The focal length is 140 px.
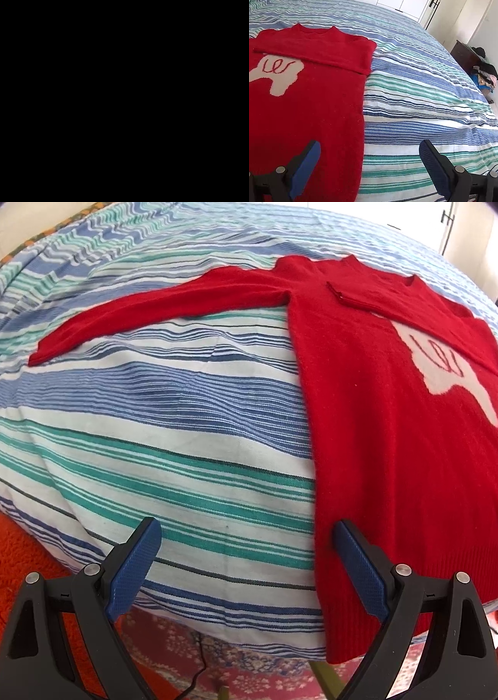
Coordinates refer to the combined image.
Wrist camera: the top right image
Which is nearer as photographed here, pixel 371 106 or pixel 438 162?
pixel 438 162

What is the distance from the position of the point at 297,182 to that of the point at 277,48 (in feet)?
1.042

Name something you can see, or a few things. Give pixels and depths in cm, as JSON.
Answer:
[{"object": "dark dresser", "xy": [464, 58], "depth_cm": 144.9}, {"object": "bedspread", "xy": [433, 107], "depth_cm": 27.5}]

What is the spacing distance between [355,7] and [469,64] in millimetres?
1537

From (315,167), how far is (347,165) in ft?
0.115

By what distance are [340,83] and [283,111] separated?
0.357ft

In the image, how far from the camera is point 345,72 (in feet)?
0.855

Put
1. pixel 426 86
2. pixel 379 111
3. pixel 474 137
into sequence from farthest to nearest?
1. pixel 426 86
2. pixel 474 137
3. pixel 379 111

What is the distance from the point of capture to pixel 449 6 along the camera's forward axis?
1.963 metres

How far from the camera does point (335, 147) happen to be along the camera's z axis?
14.4cm

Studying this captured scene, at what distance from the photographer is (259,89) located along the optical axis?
159 millimetres

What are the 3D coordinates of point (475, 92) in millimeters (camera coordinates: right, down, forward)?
(417, -37, 441)

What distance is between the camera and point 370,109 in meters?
0.215

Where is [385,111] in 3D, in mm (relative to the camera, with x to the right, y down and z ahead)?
(20, 17, 223)

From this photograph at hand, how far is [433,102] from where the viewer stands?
292 millimetres

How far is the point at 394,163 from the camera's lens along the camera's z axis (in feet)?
0.511

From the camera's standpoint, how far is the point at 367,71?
283mm

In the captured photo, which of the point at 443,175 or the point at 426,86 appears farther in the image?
the point at 426,86
